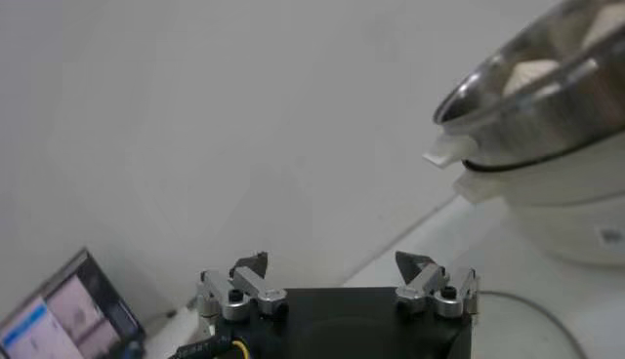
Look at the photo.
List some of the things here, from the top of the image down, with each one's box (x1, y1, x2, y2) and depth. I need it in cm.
1. metal steamer pot: [424, 0, 625, 172], 25.1 cm
2. white electric cooker: [425, 0, 625, 264], 27.6 cm
3. computer monitor: [0, 250, 145, 359], 75.1 cm

